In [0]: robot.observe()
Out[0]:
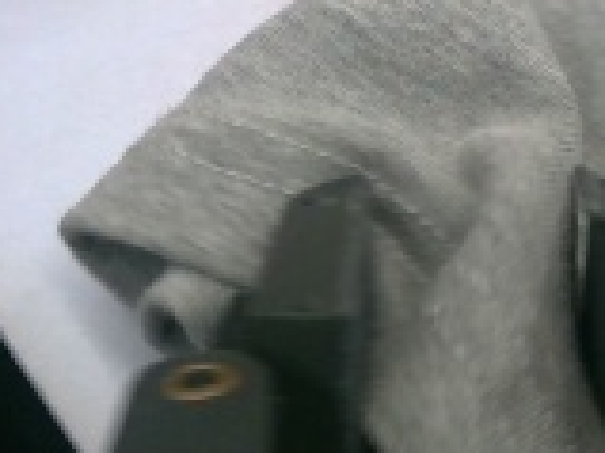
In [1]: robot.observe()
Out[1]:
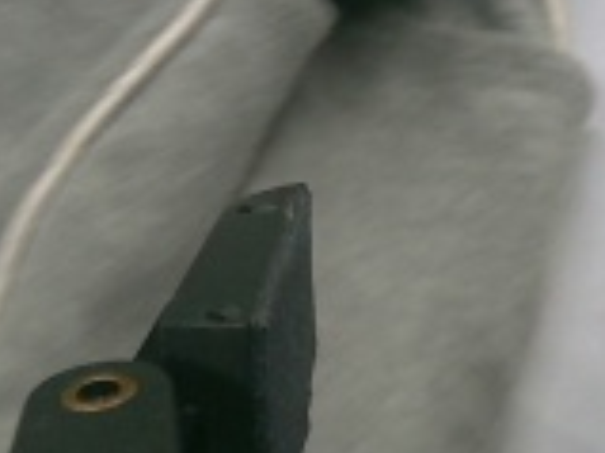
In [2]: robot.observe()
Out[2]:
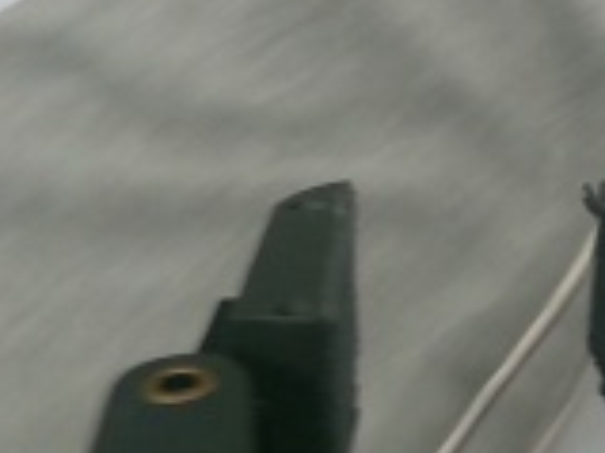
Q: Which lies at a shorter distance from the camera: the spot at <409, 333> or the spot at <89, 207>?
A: spot at <409, 333>
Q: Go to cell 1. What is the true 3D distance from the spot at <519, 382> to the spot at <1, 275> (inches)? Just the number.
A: 3.7
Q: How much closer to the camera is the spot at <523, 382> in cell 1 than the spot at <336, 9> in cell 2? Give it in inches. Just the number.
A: 2.1
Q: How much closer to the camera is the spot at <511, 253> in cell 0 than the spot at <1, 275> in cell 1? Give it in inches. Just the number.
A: 2.2
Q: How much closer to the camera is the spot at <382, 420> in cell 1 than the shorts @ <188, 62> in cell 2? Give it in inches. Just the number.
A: 2.5
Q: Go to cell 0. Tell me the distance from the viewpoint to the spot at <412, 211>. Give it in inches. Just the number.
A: 4.1
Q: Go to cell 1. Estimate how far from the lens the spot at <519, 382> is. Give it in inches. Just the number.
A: 5.8
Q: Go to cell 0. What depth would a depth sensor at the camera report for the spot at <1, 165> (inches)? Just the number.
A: 5.5
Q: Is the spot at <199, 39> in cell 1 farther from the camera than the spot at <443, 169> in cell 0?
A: yep
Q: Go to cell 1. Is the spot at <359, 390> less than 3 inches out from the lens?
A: nope
